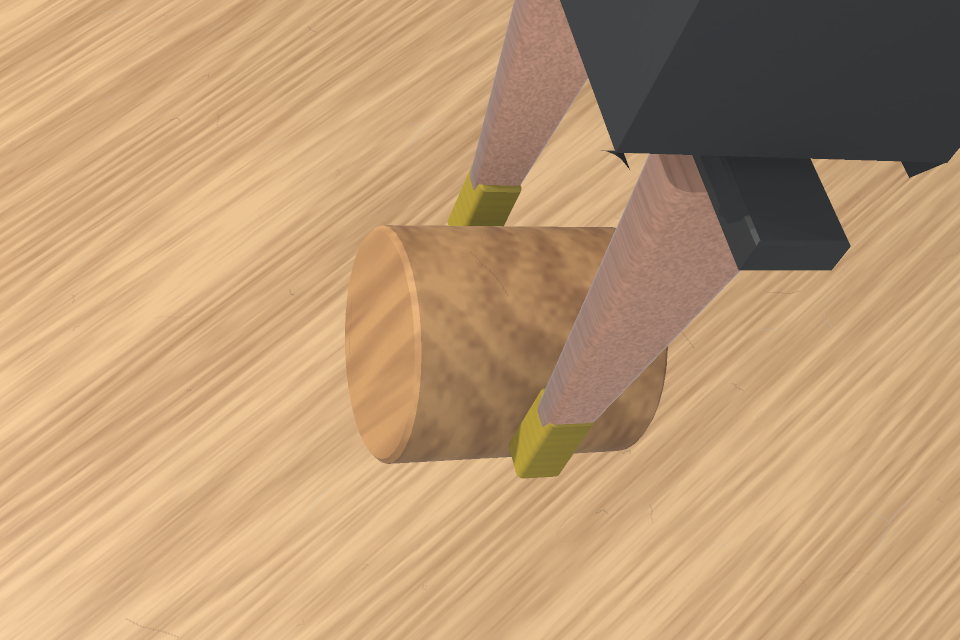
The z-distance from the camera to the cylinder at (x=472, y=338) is 24 cm.
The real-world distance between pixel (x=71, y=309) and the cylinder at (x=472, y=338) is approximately 27 cm.
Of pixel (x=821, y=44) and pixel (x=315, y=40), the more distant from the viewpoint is pixel (x=315, y=40).
